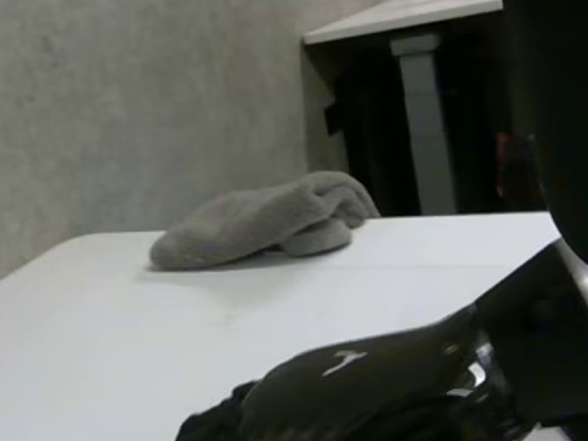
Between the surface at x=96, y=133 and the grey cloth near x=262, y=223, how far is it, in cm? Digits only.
45.0
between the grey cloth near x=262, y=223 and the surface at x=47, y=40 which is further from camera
surface at x=47, y=40
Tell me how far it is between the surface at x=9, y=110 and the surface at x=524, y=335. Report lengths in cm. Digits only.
81.4
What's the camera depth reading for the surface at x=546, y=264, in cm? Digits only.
24.6
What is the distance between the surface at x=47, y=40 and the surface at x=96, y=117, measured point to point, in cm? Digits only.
14.3
